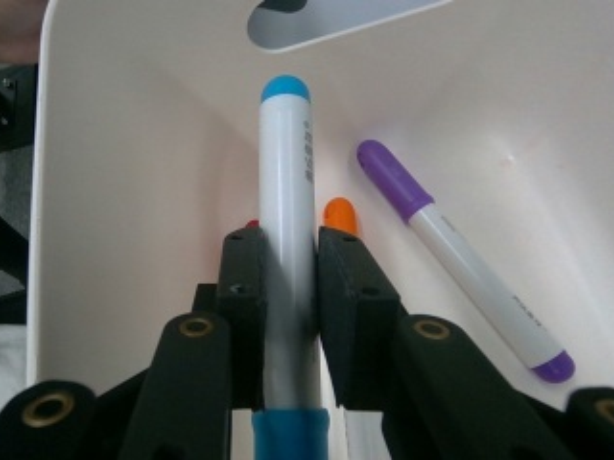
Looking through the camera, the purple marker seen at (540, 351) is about 0.17m away.
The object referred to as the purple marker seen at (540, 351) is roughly 0.13m long.
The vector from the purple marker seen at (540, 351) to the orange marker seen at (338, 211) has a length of 0.10m.
